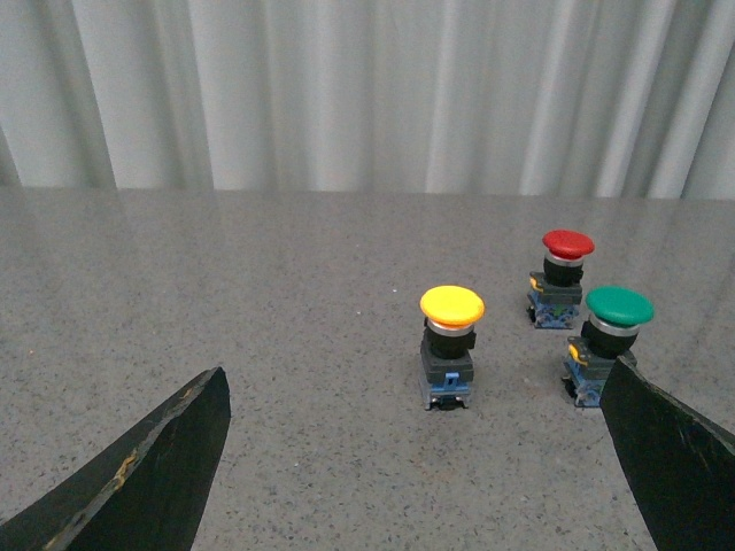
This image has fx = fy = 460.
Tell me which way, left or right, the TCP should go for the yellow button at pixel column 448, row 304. right
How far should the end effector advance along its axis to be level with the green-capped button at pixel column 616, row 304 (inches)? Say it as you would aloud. six inches
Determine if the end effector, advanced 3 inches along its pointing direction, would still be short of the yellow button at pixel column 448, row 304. yes
